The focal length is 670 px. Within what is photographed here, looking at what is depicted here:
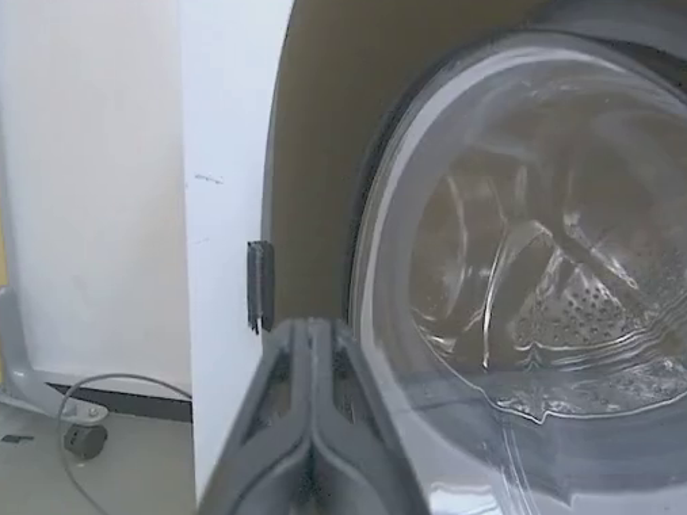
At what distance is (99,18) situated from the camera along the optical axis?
3.186 feet

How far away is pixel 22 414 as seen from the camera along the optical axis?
45.93 inches

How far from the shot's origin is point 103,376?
1142 mm

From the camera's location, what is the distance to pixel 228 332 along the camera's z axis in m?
0.483

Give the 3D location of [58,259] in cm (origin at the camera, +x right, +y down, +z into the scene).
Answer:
(-48.4, 0.4, 109.7)

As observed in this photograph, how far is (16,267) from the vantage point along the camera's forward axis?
1.114 m

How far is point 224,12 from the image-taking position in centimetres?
42.7

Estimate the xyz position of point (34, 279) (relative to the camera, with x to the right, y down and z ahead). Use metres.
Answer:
(-0.536, 0.039, 1.116)

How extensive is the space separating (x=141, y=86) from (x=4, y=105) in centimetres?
23.7

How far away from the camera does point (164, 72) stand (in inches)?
38.41

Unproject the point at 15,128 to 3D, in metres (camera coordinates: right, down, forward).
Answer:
(-0.525, -0.206, 1.042)

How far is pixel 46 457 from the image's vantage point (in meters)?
1.041

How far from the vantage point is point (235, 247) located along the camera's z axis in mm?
465
